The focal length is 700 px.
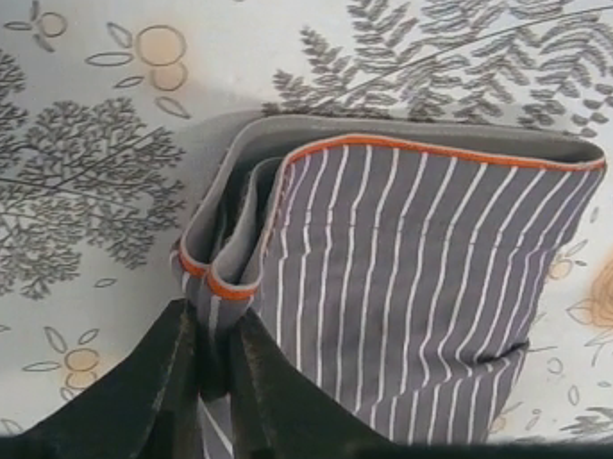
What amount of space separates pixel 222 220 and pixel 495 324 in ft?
0.380

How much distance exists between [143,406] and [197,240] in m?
0.064

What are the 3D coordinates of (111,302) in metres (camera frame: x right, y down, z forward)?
(-0.054, 0.021, 0.191)

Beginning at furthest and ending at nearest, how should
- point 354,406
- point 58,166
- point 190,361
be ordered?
point 354,406
point 58,166
point 190,361

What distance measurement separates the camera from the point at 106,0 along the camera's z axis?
0.148m

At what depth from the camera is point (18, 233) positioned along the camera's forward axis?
170 mm

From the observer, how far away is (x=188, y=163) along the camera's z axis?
0.177 meters

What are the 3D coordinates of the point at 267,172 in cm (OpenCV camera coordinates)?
(-0.9, -1.3, 16.5)

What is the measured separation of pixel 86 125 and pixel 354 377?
0.373 feet

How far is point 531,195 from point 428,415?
0.271ft

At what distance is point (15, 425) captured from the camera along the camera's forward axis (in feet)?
0.669

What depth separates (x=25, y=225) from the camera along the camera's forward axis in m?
0.170

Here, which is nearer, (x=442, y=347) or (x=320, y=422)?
(x=320, y=422)

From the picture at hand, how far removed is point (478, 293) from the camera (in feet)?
0.730

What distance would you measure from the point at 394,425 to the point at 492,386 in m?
0.039

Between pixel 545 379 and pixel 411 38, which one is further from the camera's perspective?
pixel 545 379

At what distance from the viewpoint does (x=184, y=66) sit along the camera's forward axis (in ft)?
0.533

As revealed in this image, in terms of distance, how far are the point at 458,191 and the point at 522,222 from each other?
0.027m

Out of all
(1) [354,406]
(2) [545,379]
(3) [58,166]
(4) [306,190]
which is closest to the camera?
(3) [58,166]

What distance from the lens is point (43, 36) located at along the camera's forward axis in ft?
0.483

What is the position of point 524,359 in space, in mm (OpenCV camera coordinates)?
(76, 46, 257)

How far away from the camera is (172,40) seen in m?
0.158

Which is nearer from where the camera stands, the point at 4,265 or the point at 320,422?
the point at 320,422
